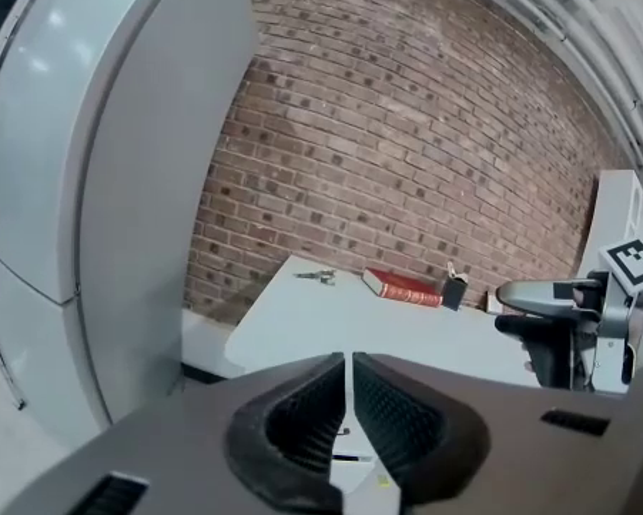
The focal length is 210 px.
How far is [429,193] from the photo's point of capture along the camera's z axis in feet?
2.584

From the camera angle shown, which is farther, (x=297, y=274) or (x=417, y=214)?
(x=417, y=214)

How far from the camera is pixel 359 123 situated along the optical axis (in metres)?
0.726

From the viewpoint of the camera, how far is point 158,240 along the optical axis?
1.786ft

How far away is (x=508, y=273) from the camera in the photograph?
34.48 inches

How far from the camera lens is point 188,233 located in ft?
2.369

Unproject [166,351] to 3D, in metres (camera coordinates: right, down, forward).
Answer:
(-0.617, 0.371, 0.727)

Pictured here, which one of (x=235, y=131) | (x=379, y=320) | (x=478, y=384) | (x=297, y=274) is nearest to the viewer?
(x=478, y=384)

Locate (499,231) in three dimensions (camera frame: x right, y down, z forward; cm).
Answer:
(85.0, -11.9, 82.7)

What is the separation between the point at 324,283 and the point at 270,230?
32.5cm

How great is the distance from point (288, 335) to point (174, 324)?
2.310 ft

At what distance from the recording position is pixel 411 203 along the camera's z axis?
79.6 centimetres

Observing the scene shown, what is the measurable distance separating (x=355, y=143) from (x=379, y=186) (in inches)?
7.43

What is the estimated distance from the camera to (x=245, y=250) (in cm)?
83.0

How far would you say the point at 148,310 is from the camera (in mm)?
565

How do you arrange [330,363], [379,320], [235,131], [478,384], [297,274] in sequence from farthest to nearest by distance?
[235,131] > [297,274] > [379,320] > [330,363] > [478,384]

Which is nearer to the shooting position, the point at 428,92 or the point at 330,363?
the point at 330,363

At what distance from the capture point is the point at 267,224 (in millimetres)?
809

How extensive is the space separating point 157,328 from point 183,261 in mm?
254

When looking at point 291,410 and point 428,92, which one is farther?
point 428,92

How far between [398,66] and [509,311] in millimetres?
1344

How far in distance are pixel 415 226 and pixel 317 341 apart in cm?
66.4

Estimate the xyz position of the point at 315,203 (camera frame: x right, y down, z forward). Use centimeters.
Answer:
(-2.3, -20.4, 79.3)
